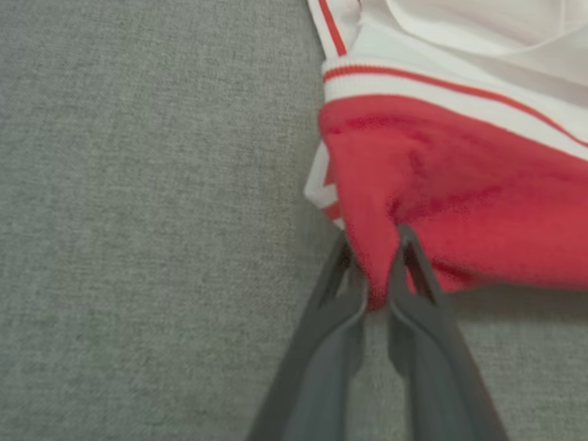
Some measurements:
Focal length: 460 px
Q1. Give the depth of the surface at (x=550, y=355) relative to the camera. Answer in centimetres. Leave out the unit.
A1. 12.5

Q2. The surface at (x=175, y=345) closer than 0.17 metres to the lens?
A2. Yes.

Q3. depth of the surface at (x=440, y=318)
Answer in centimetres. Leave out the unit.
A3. 7.3

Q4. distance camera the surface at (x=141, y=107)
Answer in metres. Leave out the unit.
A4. 0.150

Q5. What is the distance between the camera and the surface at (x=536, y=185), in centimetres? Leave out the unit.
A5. 12.0

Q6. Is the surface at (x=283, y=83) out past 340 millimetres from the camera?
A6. No.

